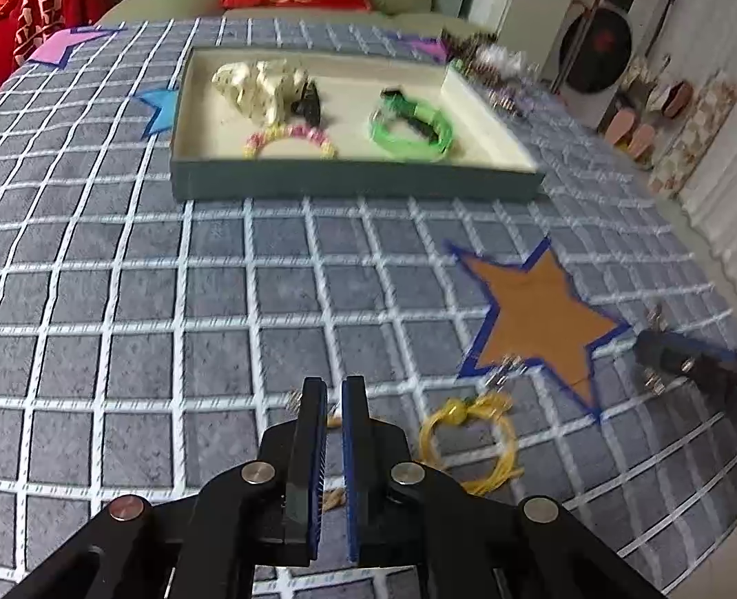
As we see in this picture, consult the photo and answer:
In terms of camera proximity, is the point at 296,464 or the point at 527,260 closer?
the point at 296,464

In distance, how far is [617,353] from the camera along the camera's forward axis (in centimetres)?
26.6

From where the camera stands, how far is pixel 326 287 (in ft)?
0.79

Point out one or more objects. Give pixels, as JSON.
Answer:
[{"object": "yellow cord bracelet", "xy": [469, 440]}]

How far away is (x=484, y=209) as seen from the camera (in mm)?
325

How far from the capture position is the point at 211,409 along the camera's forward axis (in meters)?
0.18

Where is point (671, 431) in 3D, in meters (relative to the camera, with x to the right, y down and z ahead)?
(0.216, 0.095, 0.235)

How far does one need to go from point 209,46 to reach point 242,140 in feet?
0.48

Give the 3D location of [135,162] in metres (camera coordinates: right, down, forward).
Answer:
(-0.173, -0.102, 0.270)

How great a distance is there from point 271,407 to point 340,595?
93 mm

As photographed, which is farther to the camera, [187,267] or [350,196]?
[350,196]

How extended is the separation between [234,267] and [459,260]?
146 millimetres

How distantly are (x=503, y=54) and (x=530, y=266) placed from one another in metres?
0.39

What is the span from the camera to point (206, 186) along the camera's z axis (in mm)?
251

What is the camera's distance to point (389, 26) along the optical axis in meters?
0.94

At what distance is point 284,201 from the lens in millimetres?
278

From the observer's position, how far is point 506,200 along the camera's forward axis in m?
0.34
